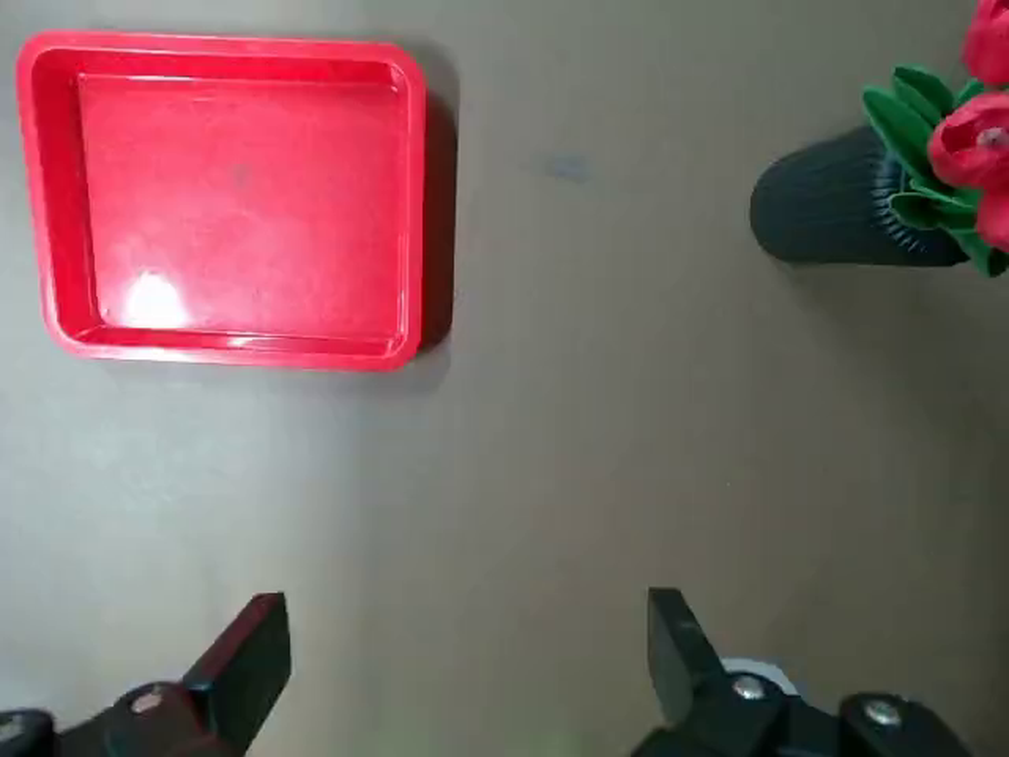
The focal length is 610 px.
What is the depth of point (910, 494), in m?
0.57
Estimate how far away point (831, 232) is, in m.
0.40
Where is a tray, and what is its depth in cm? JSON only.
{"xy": [229, 199], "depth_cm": 53.3}
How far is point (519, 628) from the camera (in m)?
0.61
